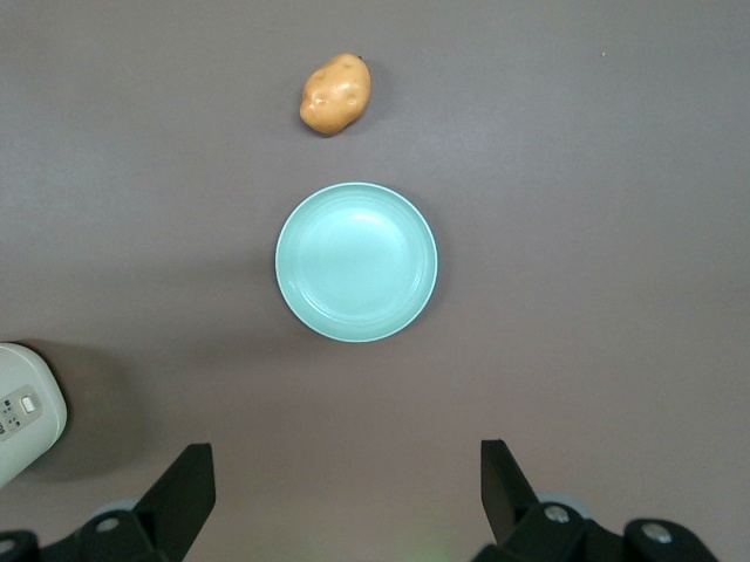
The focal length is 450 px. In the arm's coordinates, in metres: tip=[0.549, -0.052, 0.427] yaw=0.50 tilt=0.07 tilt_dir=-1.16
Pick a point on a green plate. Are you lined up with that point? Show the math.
Green plate: pixel (355, 251)
Where the gripper would land: (375, 258)
Offset right in the image ≈ -0.025 m
Offset up in the image ≈ 0.010 m
Image right, in the arm's axes = (cos(yaw), sin(yaw)) = (cos(0.50), sin(0.50)) = (0.878, 0.479)
Image up, in the arm's axes = (-sin(yaw), cos(yaw)) = (-0.479, 0.878)
Move = offset right × image right + offset up × image up = -0.025 × (0.878, 0.479) + 0.010 × (-0.479, 0.878) = (-0.027, -0.003) m
Goal = tip + move = (0.549, -0.052) + (-0.027, -0.003) = (0.522, -0.055) m
Length of the move = √((-0.027)² + (-0.003)²) = 0.027 m
Lined up (within 0.02 m)? 0.027 ≥ 0.02, so no
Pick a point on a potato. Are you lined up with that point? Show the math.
Potato: pixel (336, 90)
Where the gripper would land: (375, 258)
Offset right in the image ≈ -0.037 m
Offset up in the image ≈ 0.192 m
Image right, in the arm's axes = (cos(yaw), sin(yaw)) = (cos(0.50), sin(0.50)) = (0.878, 0.479)
Image up, in the arm's axes = (-sin(yaw), cos(yaw)) = (-0.479, 0.878)
Move = offset right × image right + offset up × image up = -0.037 × (0.878, 0.479) + 0.192 × (-0.479, 0.878) = (-0.124, 0.151) m
Goal = tip + move = (0.549, -0.052) + (-0.124, 0.151) = (0.425, 0.099) m
Length of the move = √((-0.124)² + 0.151²) = 0.195 m
Lined up (within 0.02 m)? 0.195 ≥ 0.02, so no
